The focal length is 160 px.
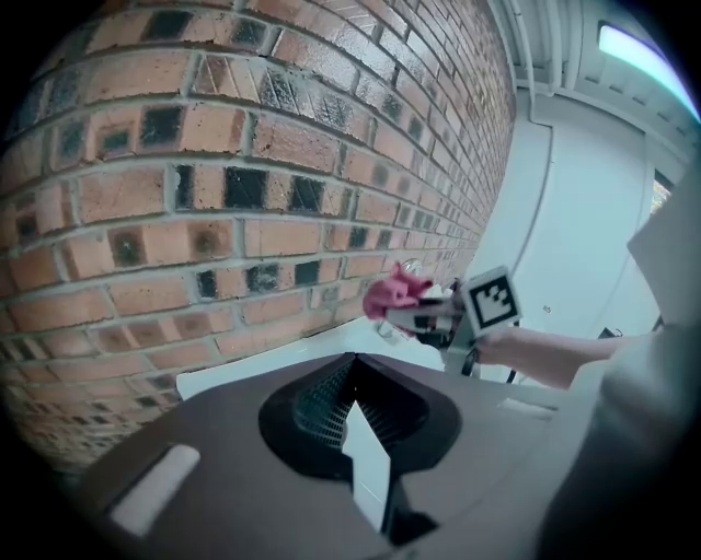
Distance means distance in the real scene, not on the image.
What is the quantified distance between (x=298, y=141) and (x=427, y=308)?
0.898ft

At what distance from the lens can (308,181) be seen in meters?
0.193

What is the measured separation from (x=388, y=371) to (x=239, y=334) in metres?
0.261

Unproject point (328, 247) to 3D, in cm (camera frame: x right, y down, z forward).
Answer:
(-4.0, -4.9, 27.0)

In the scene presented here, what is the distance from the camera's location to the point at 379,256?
375 mm

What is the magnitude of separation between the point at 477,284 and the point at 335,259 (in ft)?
0.722

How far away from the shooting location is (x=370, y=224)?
30.5 cm

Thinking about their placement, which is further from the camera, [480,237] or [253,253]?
[480,237]

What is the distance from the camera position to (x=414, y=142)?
10.32 inches

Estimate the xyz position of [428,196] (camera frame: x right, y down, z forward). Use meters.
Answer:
(0.200, -0.211, 0.382)

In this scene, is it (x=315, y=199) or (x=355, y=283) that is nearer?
(x=315, y=199)

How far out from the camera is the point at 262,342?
277mm

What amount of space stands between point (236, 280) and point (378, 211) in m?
0.265

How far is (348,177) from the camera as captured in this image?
226 mm

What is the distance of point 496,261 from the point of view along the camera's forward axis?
3.802 ft

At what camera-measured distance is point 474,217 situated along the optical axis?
30.37 inches

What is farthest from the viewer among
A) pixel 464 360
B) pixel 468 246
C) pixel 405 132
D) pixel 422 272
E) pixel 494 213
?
pixel 494 213

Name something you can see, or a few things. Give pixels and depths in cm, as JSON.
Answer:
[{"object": "cloth", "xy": [388, 293], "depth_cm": 26.5}]
